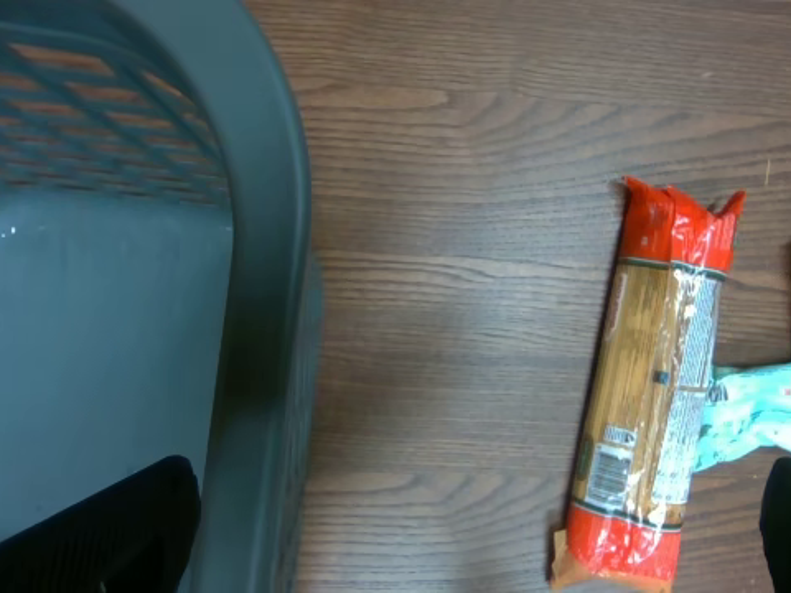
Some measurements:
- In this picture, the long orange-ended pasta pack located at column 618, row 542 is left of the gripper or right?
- Right
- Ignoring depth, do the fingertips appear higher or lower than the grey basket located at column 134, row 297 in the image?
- Lower
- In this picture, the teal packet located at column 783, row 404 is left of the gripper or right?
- Right
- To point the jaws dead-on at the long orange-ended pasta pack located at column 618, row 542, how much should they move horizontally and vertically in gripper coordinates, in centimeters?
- Right: 10.4 centimeters, then down: 24.8 centimeters
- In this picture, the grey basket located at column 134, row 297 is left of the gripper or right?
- Left
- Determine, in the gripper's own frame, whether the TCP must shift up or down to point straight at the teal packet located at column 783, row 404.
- Down
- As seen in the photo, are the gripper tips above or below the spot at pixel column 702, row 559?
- Above
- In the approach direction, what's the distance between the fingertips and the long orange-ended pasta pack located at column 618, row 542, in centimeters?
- About 19.1 centimeters
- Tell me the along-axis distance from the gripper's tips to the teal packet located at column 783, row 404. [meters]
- About 0.244 meters
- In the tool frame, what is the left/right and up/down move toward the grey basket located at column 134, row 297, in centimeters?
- Left: 23.0 centimeters, then down: 8.7 centimeters
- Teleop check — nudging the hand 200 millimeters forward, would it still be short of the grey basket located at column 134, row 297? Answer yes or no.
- Yes
